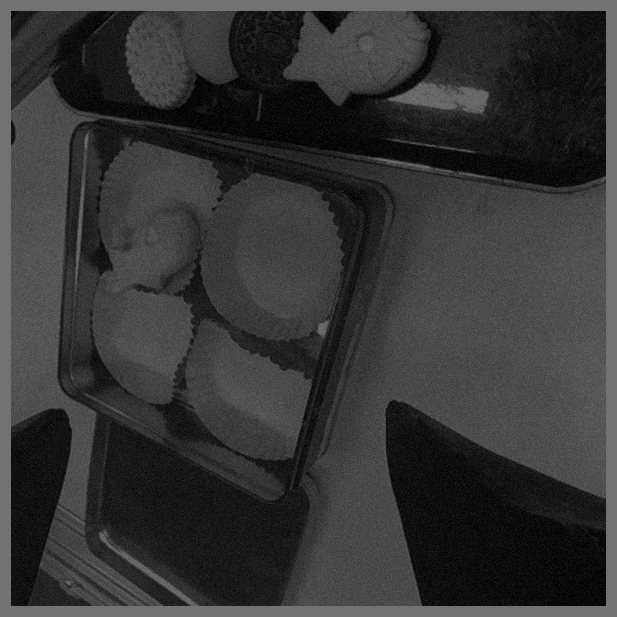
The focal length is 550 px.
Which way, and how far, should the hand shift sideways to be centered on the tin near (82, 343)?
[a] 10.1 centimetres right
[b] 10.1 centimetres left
b
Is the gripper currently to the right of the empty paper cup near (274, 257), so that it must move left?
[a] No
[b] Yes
a
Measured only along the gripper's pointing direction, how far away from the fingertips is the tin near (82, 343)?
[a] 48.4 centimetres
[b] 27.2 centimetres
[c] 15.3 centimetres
c
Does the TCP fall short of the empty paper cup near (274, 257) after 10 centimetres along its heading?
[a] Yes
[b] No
a
